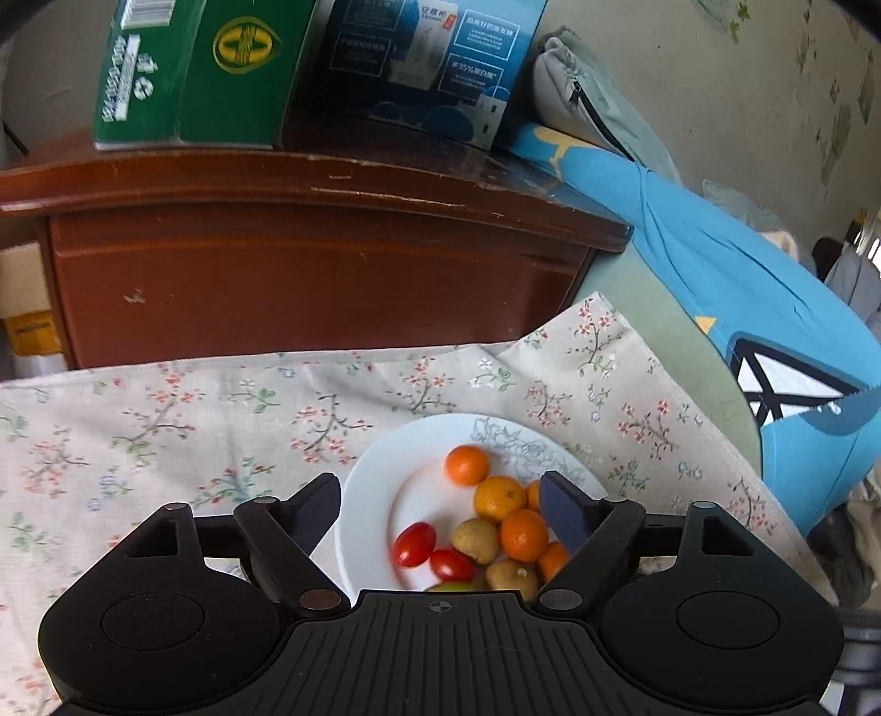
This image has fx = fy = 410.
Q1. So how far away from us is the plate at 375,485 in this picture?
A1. 244mm.

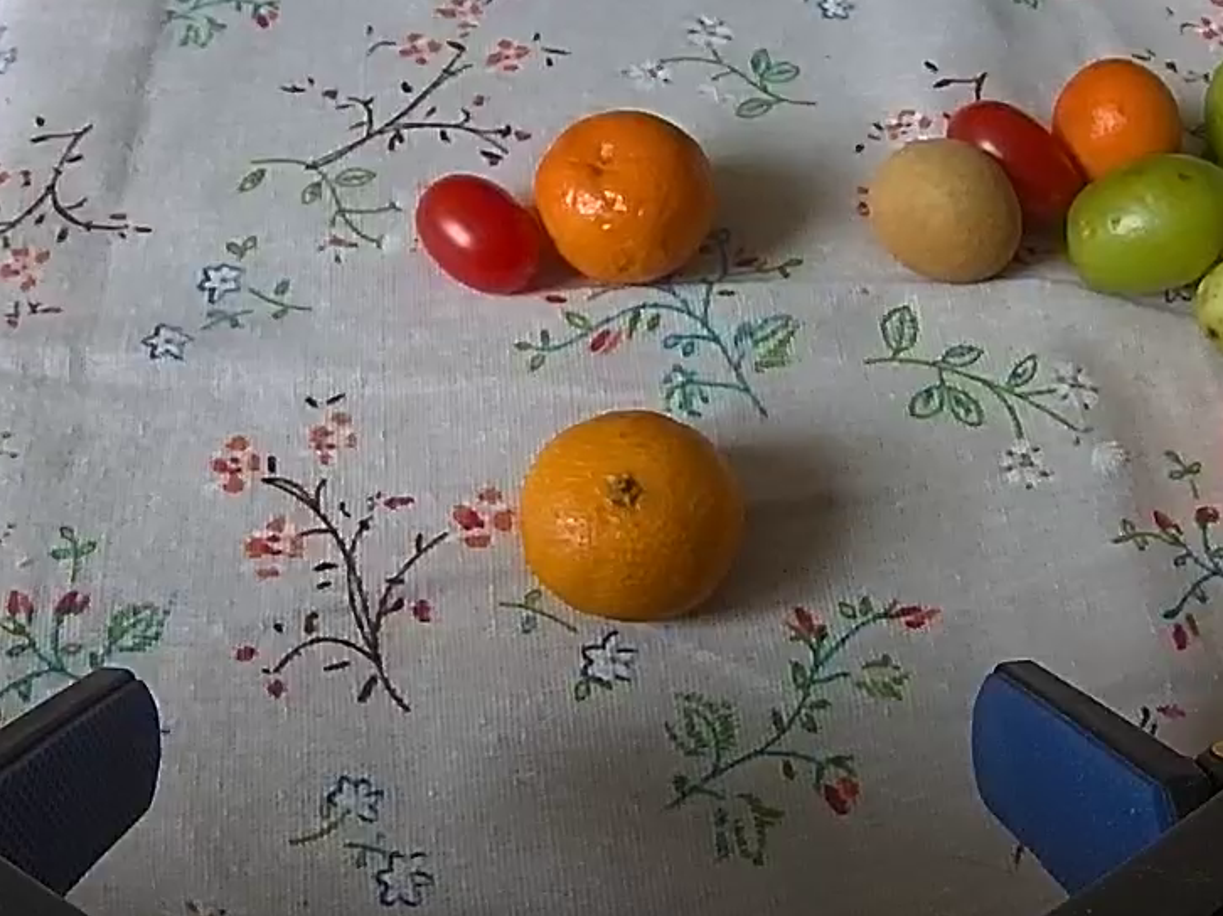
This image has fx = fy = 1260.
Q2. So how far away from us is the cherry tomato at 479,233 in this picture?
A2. 234mm.

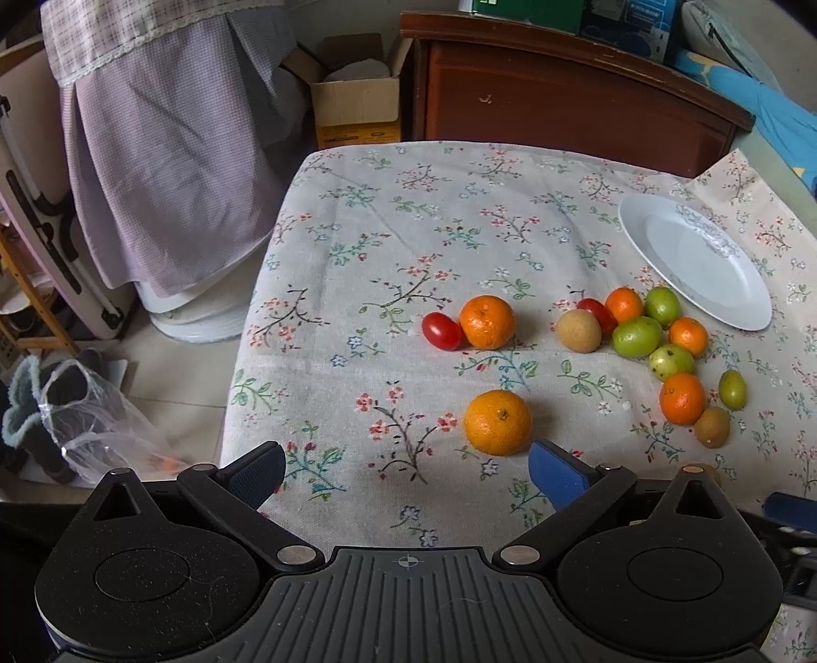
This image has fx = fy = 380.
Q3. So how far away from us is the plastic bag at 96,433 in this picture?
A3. 384mm.

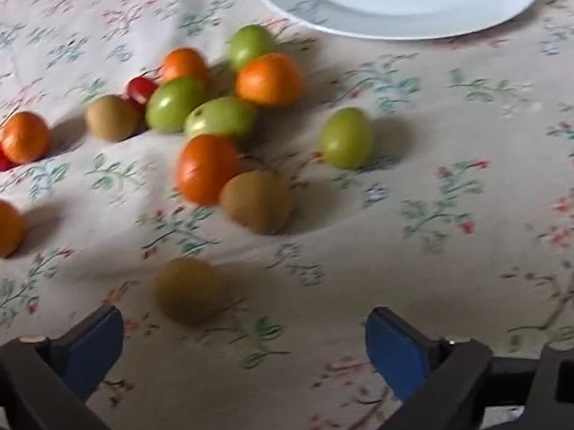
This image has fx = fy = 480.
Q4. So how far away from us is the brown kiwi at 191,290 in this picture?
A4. 183mm.

